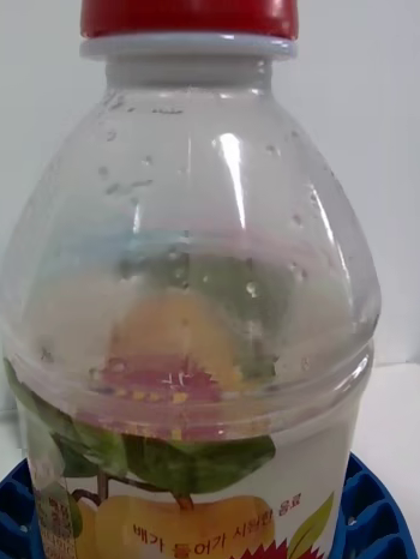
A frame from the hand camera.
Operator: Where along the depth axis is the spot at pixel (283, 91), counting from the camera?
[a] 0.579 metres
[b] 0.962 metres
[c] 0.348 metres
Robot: [a]
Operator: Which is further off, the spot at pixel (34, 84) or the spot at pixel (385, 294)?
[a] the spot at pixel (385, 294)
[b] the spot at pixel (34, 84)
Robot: [a]
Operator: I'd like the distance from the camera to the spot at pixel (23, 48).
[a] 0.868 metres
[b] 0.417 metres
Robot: [b]
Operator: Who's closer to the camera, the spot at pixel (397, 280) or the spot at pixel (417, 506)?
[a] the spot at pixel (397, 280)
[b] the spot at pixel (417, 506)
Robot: [b]
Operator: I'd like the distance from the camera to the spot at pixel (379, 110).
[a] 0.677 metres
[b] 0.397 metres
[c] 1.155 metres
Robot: [a]
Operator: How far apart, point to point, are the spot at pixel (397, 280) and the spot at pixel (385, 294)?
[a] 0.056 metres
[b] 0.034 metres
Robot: [b]
